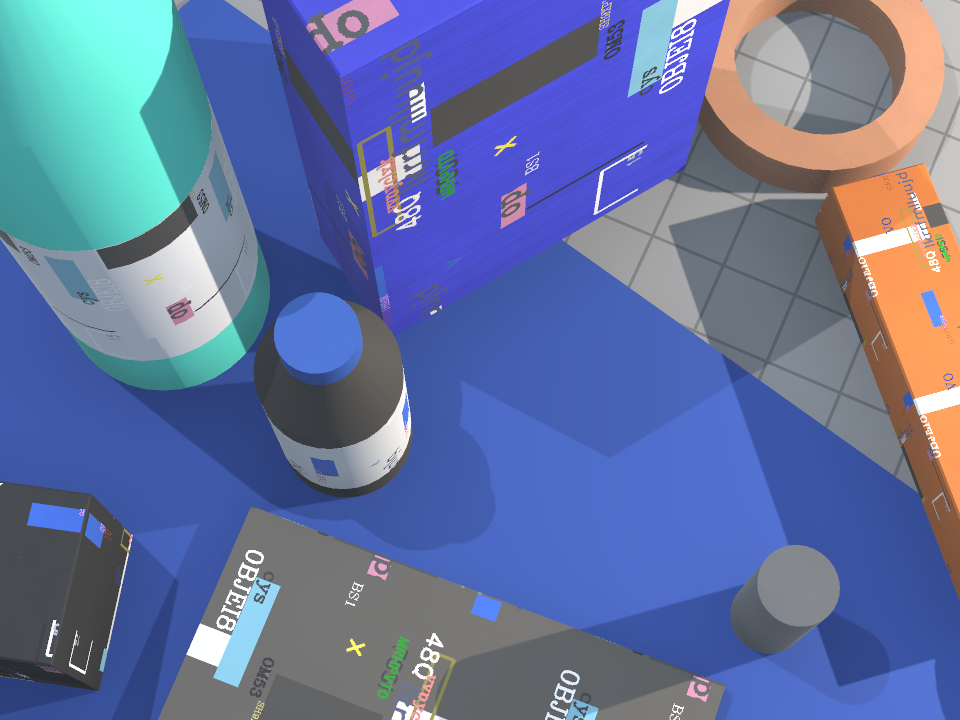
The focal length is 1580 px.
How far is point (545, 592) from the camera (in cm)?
65.0
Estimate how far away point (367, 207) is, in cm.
55.4
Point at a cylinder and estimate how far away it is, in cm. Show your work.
Location: (785, 599)
Opposite edges: (755, 571), (812, 628)
Size in pixels = √((812 − 755)² + (628 − 571)²) = 81 px
True size ≈ 2.9 cm
Depth = focal length × true size / size in pixels = 1580 × 2.9 / 81 = 56.6 cm
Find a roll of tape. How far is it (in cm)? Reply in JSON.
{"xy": [824, 153], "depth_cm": 68.8}
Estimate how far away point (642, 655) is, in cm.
63.2
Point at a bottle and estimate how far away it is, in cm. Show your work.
Location: (335, 394)
Opposite edges: (271, 423), (401, 364)
Size in pixels = √((401 − 271)² + (423 − 364)²) = 143 px
True size ≈ 5.2 cm
Depth = focal length × true size / size in pixels = 1580 × 5.2 / 143 = 57.5 cm
